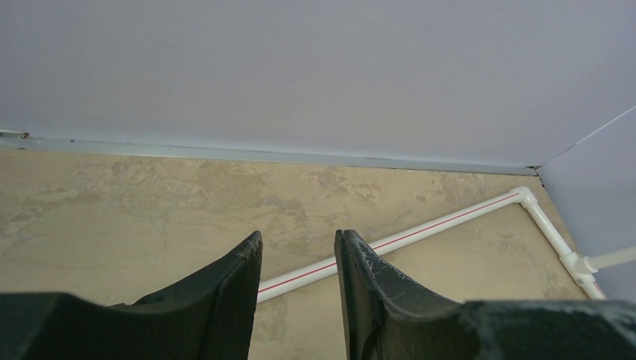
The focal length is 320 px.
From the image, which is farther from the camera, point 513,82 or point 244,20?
point 513,82

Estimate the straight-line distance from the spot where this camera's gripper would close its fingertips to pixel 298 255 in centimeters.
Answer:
37.7

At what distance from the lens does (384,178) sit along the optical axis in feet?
2.15

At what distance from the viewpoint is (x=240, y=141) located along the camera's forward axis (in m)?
0.57

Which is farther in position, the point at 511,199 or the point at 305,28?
the point at 511,199

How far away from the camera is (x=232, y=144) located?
1.892ft

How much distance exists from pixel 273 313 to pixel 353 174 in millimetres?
301

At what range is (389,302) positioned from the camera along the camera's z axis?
0.07m

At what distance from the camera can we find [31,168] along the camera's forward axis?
0.45 meters

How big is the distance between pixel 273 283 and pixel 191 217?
160 millimetres

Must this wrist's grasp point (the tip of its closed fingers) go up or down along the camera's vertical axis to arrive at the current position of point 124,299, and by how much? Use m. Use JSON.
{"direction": "down", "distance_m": 0.123}

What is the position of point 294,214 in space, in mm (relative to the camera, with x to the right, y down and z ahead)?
(-48, 52, 548)

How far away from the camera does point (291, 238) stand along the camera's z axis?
52.3cm

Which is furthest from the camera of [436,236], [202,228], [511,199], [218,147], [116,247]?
[511,199]

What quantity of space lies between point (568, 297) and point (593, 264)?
90 mm

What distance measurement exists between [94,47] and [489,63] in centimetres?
55.3

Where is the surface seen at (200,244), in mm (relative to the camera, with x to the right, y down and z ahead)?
(-179, 90, 470)

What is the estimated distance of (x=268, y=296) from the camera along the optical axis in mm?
433

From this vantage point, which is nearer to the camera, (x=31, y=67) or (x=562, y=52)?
(x=31, y=67)

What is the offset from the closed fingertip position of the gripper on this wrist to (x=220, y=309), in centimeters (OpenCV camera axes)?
(-1.6, 0.5, -7.2)

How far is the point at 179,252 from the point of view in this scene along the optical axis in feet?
1.50

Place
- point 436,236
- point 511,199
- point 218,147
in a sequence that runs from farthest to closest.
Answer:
point 511,199 > point 436,236 > point 218,147

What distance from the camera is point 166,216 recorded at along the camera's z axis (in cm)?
47.6

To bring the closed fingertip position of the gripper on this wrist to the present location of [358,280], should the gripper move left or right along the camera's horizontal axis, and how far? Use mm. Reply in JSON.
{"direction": "right", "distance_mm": 19}

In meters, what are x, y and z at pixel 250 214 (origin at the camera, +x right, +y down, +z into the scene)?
(-0.118, 0.051, 0.520)

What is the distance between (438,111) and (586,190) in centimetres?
49.5

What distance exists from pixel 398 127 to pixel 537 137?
1.231 ft
